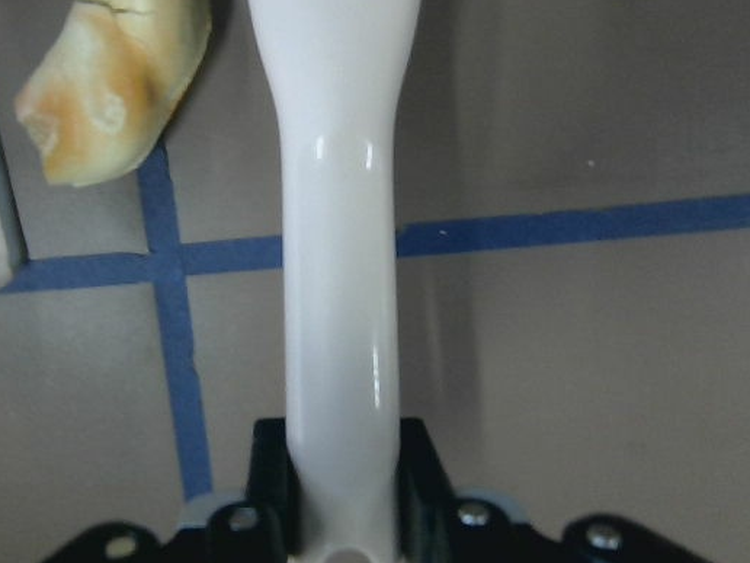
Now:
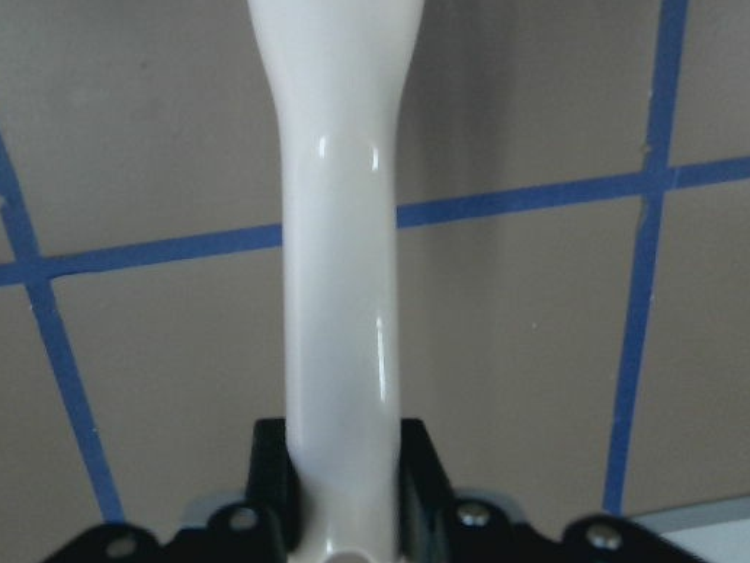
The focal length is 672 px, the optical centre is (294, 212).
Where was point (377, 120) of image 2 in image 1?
moved
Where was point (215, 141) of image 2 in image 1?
out of view
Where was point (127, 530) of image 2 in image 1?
on the gripper
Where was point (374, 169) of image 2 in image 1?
moved
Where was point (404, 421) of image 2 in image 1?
on the gripper
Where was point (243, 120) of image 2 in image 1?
out of view
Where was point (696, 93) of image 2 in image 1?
out of view
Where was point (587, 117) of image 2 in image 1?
out of view
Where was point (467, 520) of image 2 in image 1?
on the gripper
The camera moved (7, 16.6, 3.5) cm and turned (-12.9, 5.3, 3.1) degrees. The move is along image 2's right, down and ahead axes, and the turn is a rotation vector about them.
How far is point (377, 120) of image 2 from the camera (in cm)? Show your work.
Match in image 1: it moved, so can't triangulate
Depth by eye ≈ 12.9 cm
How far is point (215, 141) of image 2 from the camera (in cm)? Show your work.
Match in image 1: out of view, so can't triangulate
Depth by eye ≈ 24.4 cm
